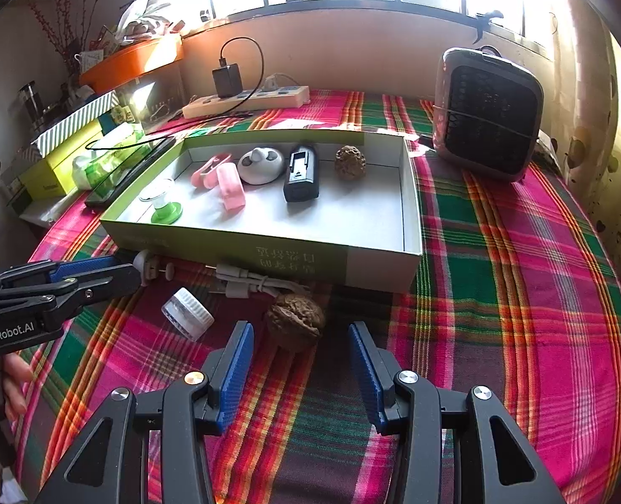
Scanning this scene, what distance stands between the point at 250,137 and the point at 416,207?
18.5cm

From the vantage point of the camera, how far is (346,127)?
1.034ft

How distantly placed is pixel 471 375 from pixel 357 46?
566 mm

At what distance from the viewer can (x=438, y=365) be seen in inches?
4.55

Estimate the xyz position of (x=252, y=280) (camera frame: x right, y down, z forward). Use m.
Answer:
(-0.034, 0.016, 0.149)

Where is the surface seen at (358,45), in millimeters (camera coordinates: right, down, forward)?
(103, -421, 397)

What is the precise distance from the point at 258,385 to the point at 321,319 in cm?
4.7

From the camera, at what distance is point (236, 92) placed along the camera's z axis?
1.382 ft

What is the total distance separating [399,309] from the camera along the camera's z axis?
0.140 m

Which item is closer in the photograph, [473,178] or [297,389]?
[297,389]

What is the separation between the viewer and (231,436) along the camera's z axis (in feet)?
0.322

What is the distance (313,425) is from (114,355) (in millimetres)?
134

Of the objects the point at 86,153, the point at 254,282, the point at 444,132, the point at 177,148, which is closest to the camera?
the point at 254,282

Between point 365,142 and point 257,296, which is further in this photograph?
point 365,142

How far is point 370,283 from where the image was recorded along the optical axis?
0.468 ft

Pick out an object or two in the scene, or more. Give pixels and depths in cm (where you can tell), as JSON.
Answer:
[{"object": "coiled white cable", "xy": [250, 284]}, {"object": "walnut", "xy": [296, 320], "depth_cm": 11.5}]

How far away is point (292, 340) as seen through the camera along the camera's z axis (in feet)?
0.383

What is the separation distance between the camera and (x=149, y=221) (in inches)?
8.26
